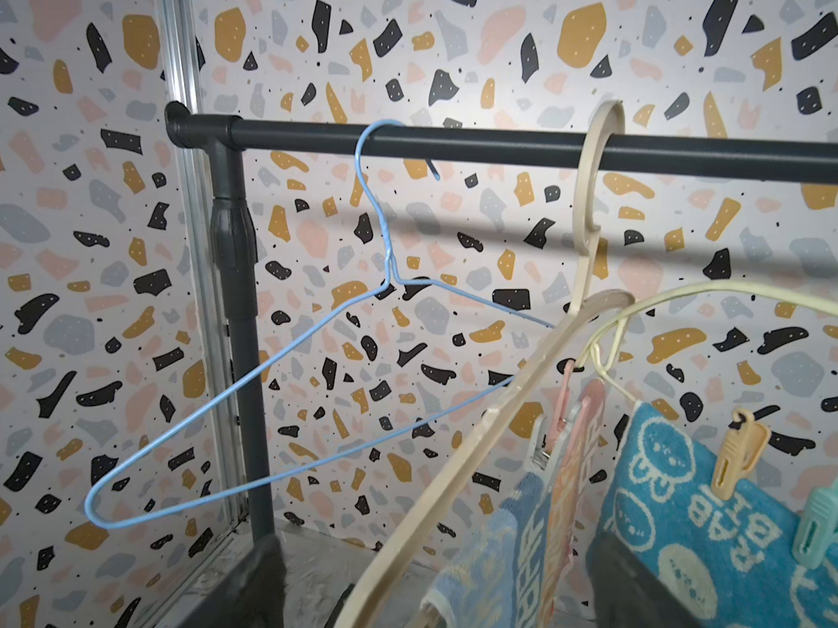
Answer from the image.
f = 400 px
Would the gripper need to travel left to come in line with the mint clothespin at column 835, row 503, which stays still? Return a boolean.
False
Comparing the gripper with the peach clothespin at column 747, row 439, is the gripper the one farther to the right? Return a boolean.
False
